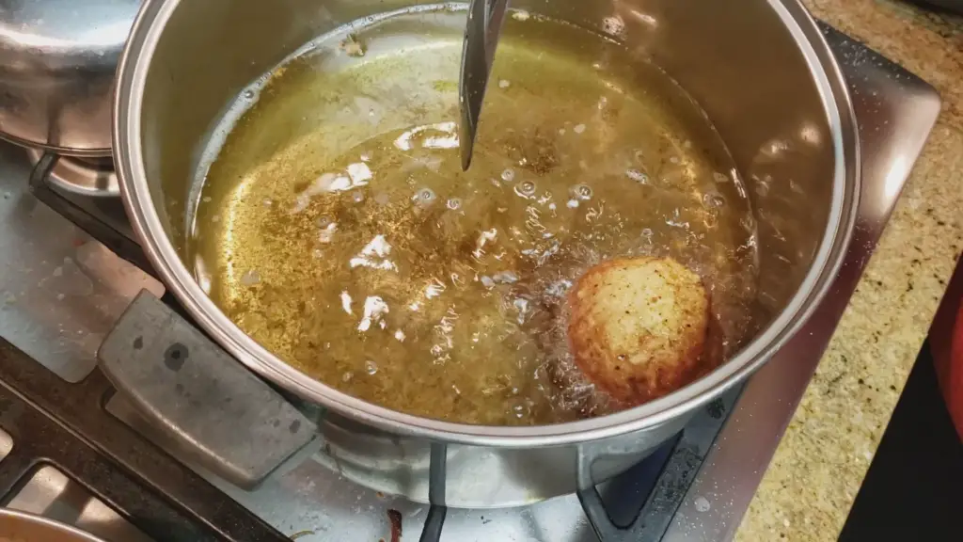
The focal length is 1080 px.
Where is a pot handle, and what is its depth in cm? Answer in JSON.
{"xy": [199, 394], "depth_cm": 40.1}
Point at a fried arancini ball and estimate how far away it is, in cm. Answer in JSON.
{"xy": [638, 326], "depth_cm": 46.4}
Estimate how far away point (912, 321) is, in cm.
53.3
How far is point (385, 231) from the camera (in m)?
0.542
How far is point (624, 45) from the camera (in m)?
0.608
